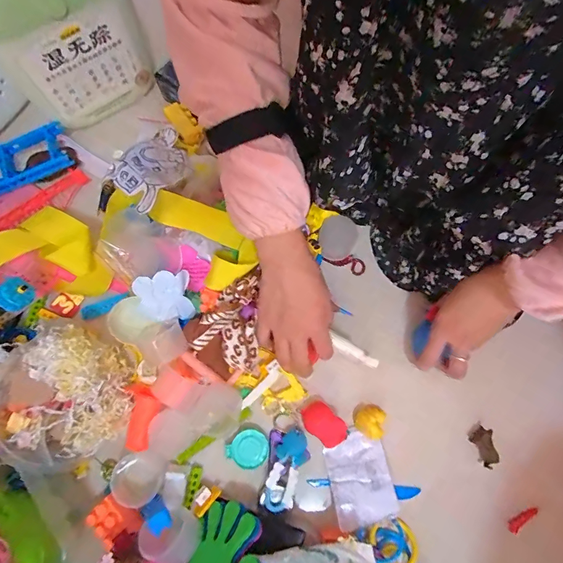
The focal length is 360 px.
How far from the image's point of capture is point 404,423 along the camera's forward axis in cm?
54.8

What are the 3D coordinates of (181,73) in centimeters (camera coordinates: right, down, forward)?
(-8.3, -17.3, 30.0)

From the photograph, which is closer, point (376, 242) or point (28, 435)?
point (28, 435)

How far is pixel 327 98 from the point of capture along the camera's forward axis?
0.277 metres

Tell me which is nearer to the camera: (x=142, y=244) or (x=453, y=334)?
(x=453, y=334)

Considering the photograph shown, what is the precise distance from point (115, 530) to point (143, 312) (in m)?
0.222

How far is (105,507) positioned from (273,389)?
0.691 feet

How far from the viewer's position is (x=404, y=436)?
1.756 ft

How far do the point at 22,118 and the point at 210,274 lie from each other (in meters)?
0.409

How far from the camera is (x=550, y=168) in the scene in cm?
23.0

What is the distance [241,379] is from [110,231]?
0.247 meters

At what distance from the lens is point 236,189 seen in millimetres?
319

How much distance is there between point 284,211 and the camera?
0.330 m

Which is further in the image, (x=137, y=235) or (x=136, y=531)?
(x=137, y=235)

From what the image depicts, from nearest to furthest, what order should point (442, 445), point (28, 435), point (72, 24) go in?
point (28, 435)
point (72, 24)
point (442, 445)

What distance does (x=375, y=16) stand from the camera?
0.218 meters

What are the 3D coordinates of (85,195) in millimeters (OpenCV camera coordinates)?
(-269, -118, 494)

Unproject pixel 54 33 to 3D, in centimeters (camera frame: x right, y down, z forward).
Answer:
(-24.7, -27.0, 39.3)

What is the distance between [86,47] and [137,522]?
530 millimetres

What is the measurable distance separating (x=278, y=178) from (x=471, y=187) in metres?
0.163

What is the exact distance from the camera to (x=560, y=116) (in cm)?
23.1

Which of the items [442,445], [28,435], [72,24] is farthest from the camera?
[442,445]

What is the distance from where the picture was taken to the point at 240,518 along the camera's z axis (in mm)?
365
